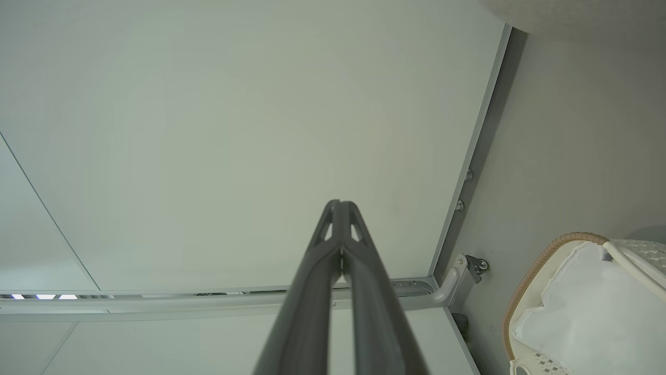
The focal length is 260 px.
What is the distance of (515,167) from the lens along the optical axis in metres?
0.614

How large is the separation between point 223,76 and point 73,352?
2.753 ft

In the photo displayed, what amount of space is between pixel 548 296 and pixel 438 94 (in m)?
0.456

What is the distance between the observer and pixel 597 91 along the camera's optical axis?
0.419m

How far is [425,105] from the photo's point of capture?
0.612m

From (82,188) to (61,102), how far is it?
8.76 inches

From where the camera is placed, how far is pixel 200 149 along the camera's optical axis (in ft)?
2.026

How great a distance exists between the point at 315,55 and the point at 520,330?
2.160ft

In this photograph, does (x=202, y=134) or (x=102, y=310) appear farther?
(x=102, y=310)

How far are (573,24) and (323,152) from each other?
1.657 feet

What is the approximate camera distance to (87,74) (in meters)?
0.511

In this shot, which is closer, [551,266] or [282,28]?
[551,266]

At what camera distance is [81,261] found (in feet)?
2.466

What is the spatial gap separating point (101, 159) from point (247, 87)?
16.02 inches

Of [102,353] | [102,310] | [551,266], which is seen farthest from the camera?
[102,310]

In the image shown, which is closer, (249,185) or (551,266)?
(551,266)

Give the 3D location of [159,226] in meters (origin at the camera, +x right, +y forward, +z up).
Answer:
(-0.492, 0.718, -0.114)

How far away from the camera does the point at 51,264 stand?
737 millimetres

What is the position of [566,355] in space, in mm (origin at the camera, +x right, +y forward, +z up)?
(394, 405, -285)

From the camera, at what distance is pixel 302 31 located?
519mm

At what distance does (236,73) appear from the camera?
0.546 metres

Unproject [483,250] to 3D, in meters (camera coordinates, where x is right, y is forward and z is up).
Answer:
(0.438, 0.734, -0.188)

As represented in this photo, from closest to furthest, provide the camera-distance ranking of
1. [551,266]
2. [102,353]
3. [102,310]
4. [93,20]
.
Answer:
[551,266]
[93,20]
[102,353]
[102,310]
